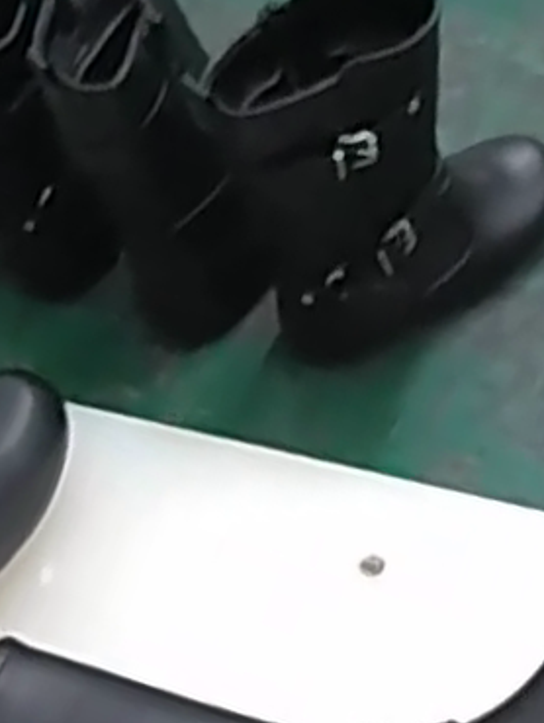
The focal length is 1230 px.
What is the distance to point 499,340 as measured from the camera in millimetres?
596

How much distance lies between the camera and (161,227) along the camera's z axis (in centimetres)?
56.2

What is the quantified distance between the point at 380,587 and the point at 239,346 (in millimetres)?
182

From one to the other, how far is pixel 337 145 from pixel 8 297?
25.2 cm

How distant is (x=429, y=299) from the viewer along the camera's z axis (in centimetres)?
59.1

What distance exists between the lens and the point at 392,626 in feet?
1.53

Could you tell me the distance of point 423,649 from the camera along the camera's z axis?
1.511ft

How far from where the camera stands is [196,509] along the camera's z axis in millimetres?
496

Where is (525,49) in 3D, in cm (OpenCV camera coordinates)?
(15.8, -19.4, 74.3)

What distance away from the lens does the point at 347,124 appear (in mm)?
475

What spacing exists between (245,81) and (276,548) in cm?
18.4

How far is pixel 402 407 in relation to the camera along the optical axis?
0.58 m

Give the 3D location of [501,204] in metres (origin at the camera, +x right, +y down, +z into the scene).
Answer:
(0.112, -0.076, 0.591)

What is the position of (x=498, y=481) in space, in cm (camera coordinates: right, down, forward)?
(9.9, 5.2, 54.7)

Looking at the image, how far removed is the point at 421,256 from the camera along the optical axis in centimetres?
57.1
